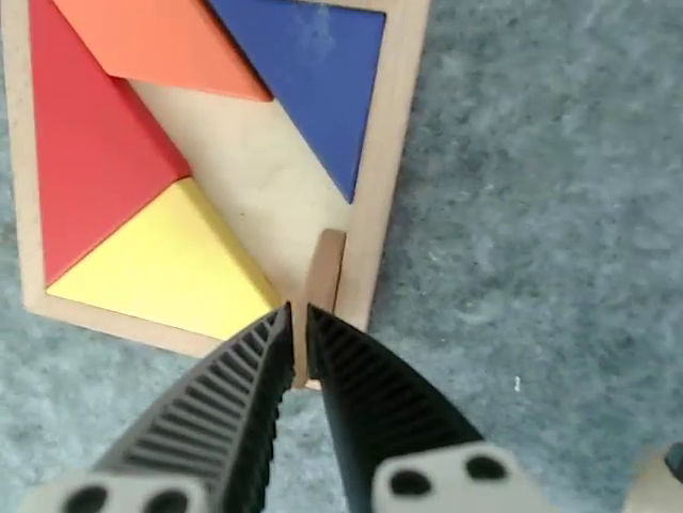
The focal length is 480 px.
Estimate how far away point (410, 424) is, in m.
0.09
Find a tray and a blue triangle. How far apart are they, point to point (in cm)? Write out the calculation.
Tray: at (400, 140), depth ≈ 12.7 cm
Blue triangle: at (315, 75), depth ≈ 12.5 cm
Difference in the image plane ≈ 2.8 cm
Depth difference = 12.7 - 12.5 = 0.2 cm
Straight-line distance = sqrt(difference in the image plane^2 + depth difference^2) = sqrt(2.8^2 + 0.2^2) = 2.8 cm
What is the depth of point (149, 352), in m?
0.18
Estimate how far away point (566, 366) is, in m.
0.14
